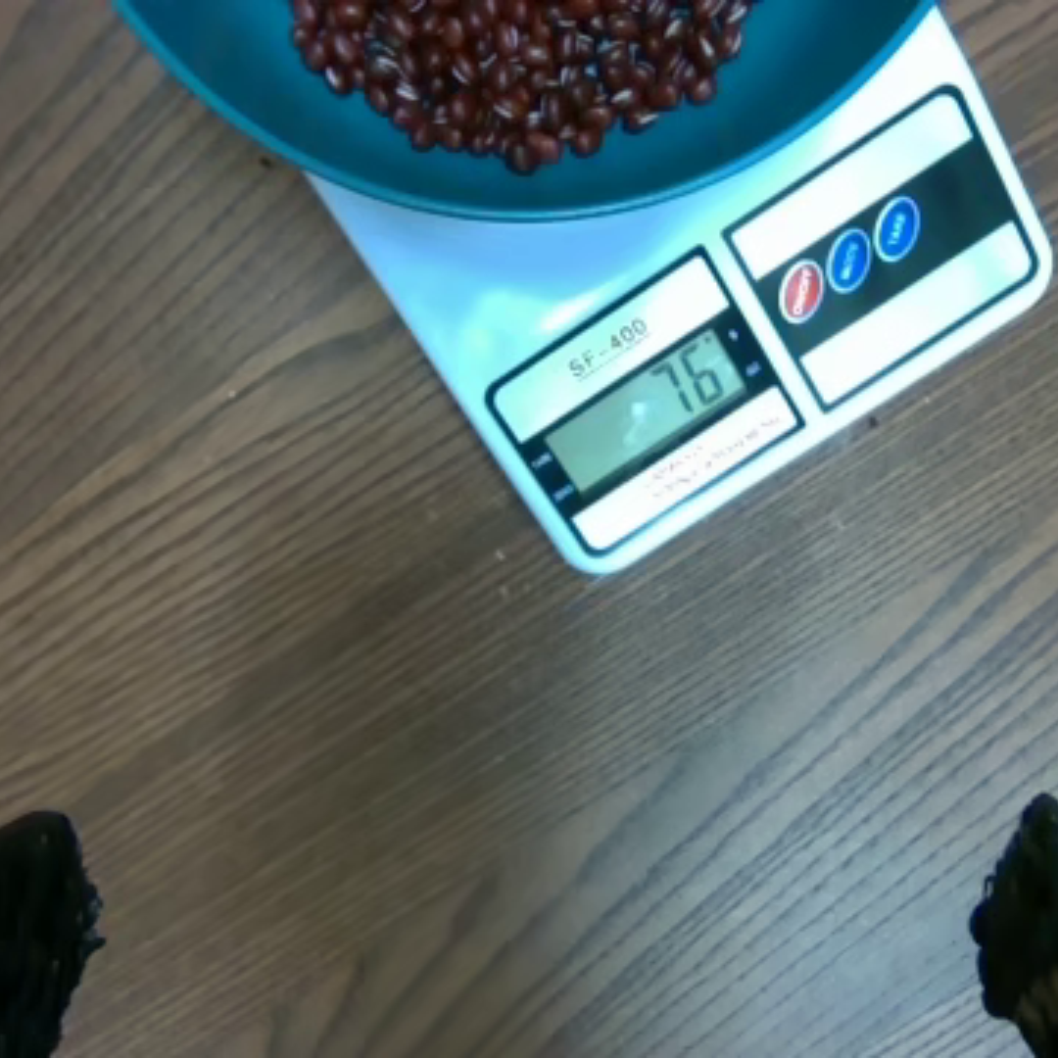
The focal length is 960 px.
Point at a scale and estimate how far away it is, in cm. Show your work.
Pixel: (665, 339)
Edge pixels: (450, 386), (965, 57)
Span in pixels = √((965 − 450)² + (386 − 57)²) = 611 px
True span ≈ 15.3 cm
Depth = focal length × true span ÷ span in pixels = 960 × 15.3 ÷ 611 = 24.0 cm
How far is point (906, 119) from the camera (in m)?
0.238
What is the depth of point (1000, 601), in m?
0.283
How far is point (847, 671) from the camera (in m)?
0.285
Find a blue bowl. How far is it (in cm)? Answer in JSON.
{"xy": [824, 42], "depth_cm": 19.0}
